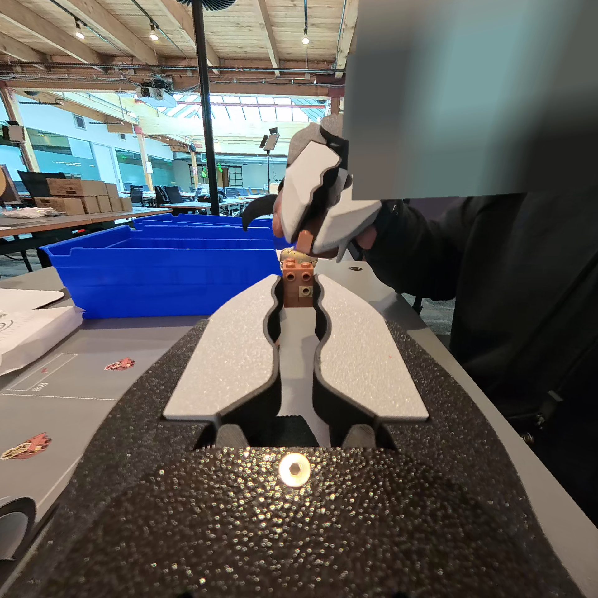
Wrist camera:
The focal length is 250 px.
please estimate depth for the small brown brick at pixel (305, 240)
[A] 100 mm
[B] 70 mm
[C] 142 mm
[C]
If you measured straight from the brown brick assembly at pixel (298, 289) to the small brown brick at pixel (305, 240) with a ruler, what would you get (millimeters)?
30 mm.
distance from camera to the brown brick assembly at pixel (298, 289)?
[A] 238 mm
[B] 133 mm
[B]
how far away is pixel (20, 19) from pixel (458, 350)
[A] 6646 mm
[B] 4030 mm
[A]
